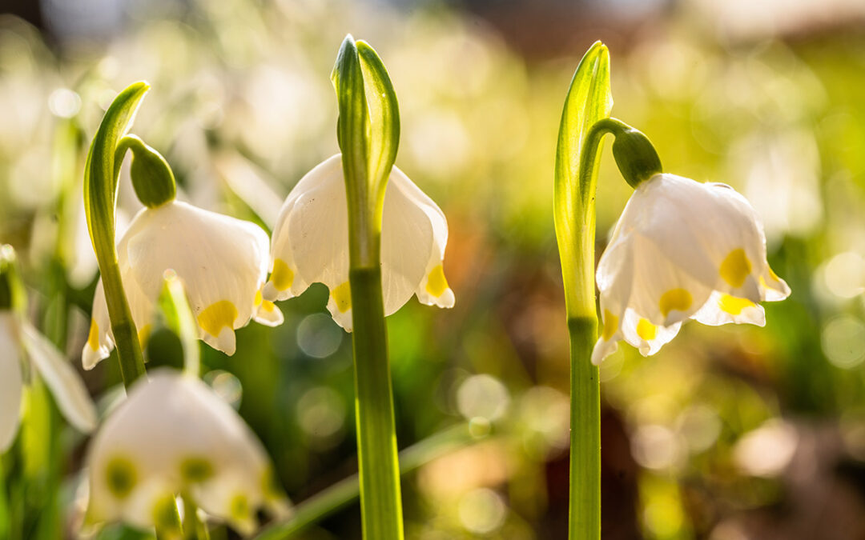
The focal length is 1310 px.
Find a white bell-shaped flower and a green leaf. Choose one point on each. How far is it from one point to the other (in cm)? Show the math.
White bell-shaped flower: at (177, 458), depth ≈ 14.1 cm
Green leaf: at (574, 184), depth ≈ 17.0 cm
Gap in the image plane ≈ 5.6 cm
Depth gap = 17.0 - 14.1 = 2.9 cm
Total distance = sqrt(gap in the image plane^2 + depth gap^2) = sqrt(5.6^2 + 2.9^2) = 6.3 cm
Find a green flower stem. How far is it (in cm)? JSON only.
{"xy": [366, 274], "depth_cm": 16.3}
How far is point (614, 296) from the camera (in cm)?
16.1
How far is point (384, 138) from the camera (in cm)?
16.6
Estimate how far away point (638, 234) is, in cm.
16.4
